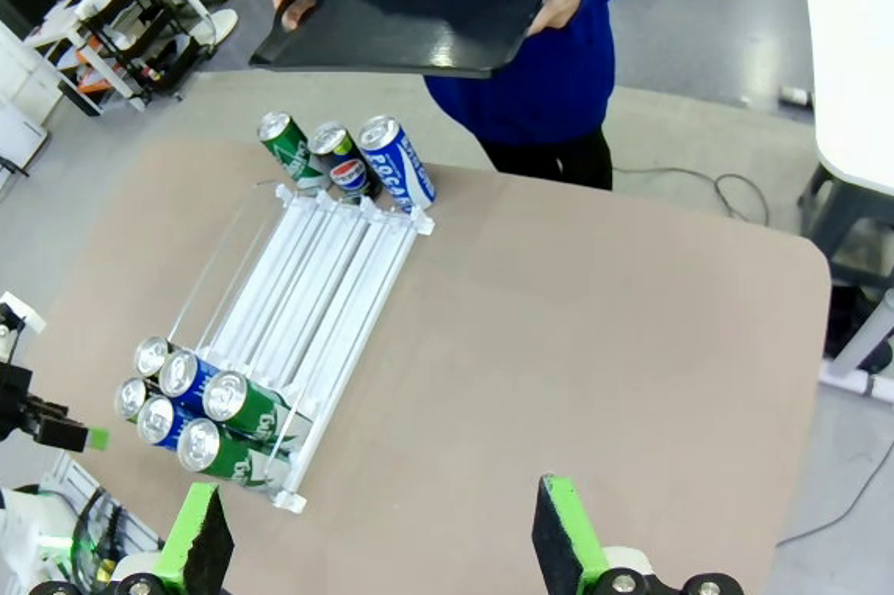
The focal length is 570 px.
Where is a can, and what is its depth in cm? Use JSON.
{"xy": [387, 149], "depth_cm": 62.1}
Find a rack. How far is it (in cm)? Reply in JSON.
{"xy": [287, 299], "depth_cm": 72.9}
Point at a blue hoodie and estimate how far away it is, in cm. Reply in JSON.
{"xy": [547, 99], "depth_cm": 82.1}
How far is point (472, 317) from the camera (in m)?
0.625
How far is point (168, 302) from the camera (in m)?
0.831
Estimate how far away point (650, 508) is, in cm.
47.1
